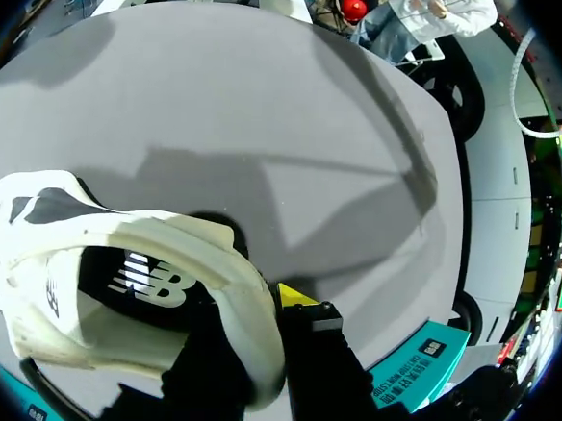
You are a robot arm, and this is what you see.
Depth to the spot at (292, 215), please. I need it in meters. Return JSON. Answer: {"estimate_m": 0.207}
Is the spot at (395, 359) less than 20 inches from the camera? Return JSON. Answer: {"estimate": true}
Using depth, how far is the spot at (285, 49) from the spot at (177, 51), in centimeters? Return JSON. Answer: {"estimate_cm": 14.0}
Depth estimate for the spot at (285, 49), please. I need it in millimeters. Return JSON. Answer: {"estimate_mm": 211}
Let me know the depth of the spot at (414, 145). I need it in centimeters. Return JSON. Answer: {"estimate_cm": 32.5}
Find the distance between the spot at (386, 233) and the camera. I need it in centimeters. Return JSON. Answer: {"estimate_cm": 27.2}
